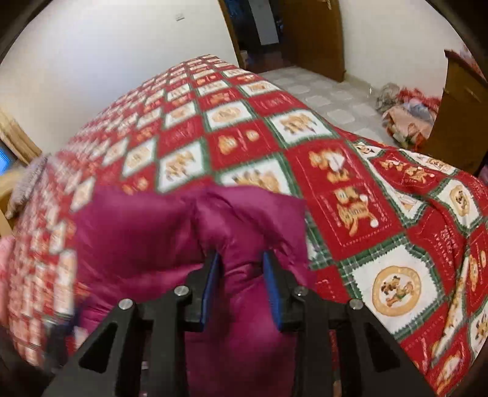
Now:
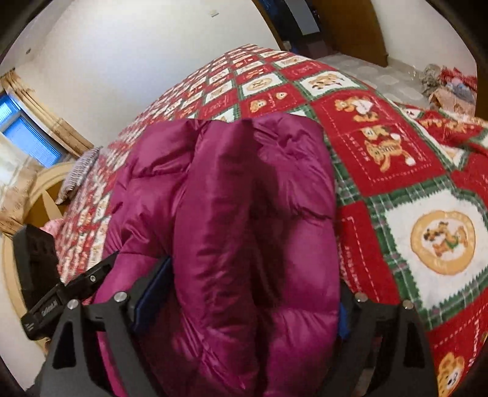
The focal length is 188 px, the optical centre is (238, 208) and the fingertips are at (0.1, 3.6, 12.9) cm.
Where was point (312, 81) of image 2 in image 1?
[284, 121]
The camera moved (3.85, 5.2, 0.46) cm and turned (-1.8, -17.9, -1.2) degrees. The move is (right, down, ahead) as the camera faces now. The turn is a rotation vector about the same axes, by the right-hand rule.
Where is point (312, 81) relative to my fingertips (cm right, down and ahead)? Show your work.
In image 1: (284, 121)
Lens distortion: too large to triangulate
Depth ~ 21.8 cm
Right of the camera ~ 11.2 cm
Down from the camera ~ -19.1 cm
Offset = (right, down, depth) - fingertips = (11.2, -19.1, 21.8) - (0.1, 3.6, 12.9) = (11.1, -22.7, 8.9) cm
Between the fingers? no
